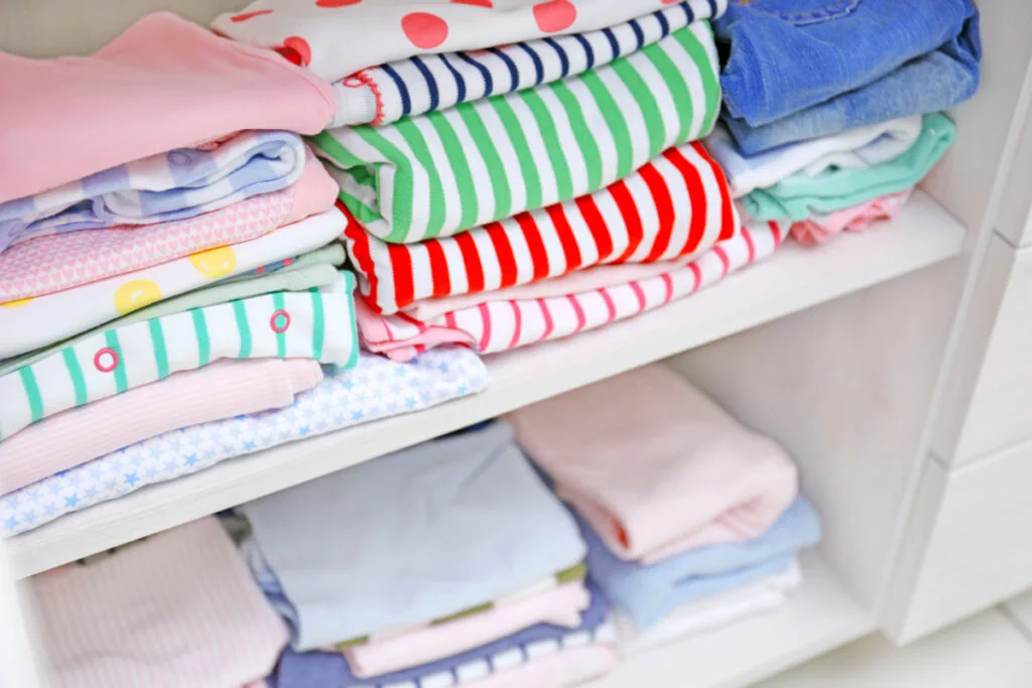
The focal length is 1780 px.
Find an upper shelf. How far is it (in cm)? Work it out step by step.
Pixel: (520, 381)
Edge pixels: (14, 561), (960, 229)
Size in pixels = sqrt((960 - 14)**2 + (561 - 229)**2) = 1003 px
Physical size ~ 58.3 cm
Distance from the camera = focal length * physical size / size in pixels = 1780 * 58.3 / 1003 = 103.5 cm
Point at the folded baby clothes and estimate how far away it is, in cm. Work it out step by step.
Pixel: (562, 306)
Edge pixels: (368, 347), (779, 245)
Size in pixels = sqrt((779 - 368)**2 + (347 - 245)**2) = 423 px
Physical size ~ 24.5 cm
Distance from the camera = focal length * physical size / size in pixels = 1780 * 24.5 / 423 = 103.1 cm
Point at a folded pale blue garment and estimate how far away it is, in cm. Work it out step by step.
Pixel: (414, 536)
Edge pixels: (271, 567), (559, 506)
Size in pixels = sqrt((559 - 271)**2 + (567 - 506)**2) = 294 px
Physical size ~ 20.1 cm
Distance from the camera = focal length * physical size / size in pixels = 1780 * 20.1 / 294 = 121.7 cm
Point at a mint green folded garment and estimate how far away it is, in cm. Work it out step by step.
Pixel: (854, 180)
Edge pixels: (750, 216), (952, 141)
Size in pixels = sqrt((952 - 750)**2 + (216 - 141)**2) = 215 px
Physical size ~ 13.2 cm
Distance from the camera = focal length * physical size / size in pixels = 1780 * 13.2 / 215 = 109.3 cm
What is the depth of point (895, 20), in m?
1.040
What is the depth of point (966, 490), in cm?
123.1
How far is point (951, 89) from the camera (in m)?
1.064
